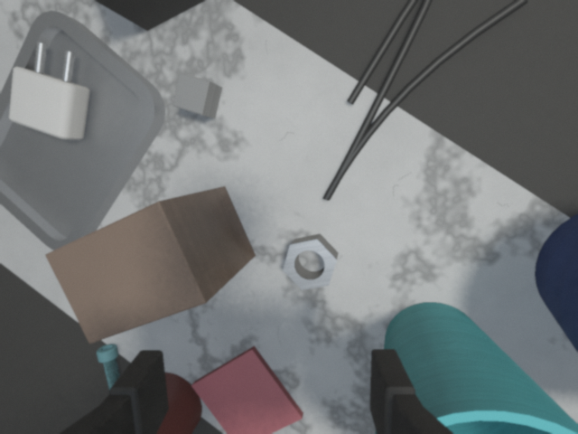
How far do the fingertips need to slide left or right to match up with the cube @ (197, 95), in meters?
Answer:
Left: 0.042 m
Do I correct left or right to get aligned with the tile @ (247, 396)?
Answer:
Left
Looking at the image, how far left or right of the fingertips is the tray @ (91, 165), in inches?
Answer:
Left: 4.7 in
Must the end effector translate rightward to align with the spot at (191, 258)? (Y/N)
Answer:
N
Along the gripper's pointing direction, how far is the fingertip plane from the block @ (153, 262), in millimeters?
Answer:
39 mm
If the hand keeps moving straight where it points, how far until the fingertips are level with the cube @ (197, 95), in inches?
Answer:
3.5 in
